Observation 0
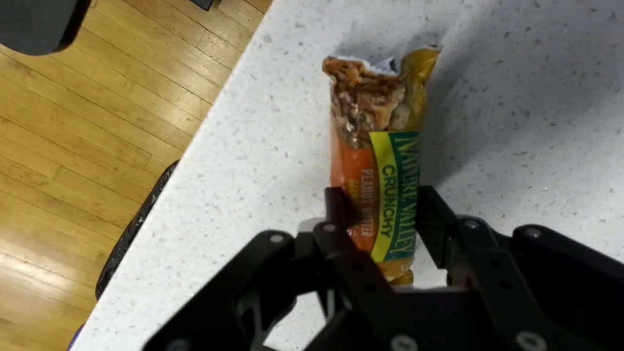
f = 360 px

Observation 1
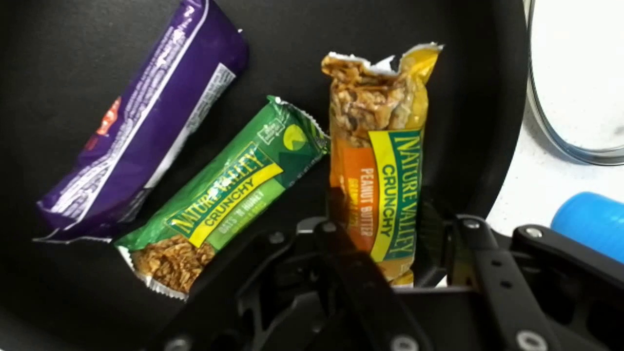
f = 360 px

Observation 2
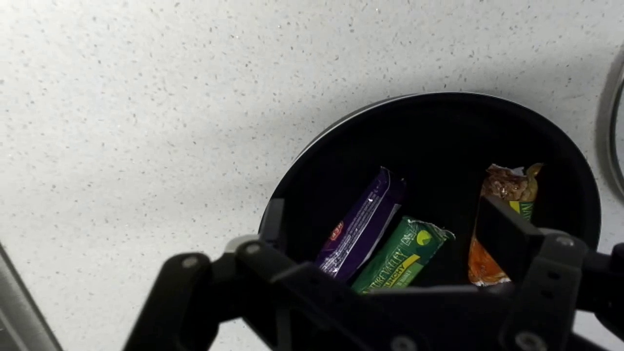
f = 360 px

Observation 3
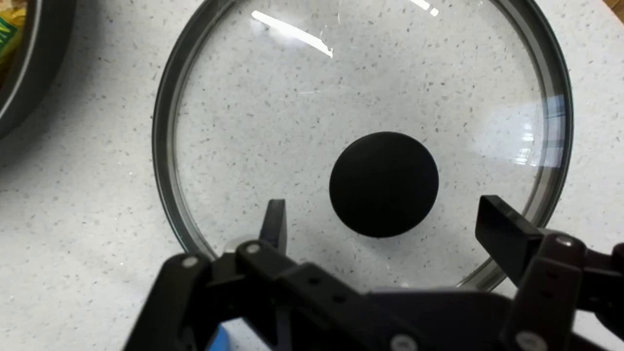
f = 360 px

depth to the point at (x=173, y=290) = 9.2 centimetres
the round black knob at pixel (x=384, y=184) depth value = 18.5 centimetres
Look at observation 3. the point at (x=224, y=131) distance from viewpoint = 24.0 centimetres
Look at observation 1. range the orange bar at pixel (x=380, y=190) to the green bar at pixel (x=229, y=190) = 8.6 centimetres
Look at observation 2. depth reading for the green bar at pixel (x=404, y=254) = 32.5 centimetres
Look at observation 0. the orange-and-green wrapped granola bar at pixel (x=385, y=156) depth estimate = 14.4 centimetres
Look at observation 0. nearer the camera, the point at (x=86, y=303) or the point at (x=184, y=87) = The point at (x=184, y=87)
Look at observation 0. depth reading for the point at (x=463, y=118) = 17.7 centimetres
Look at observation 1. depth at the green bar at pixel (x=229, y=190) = 19.2 centimetres
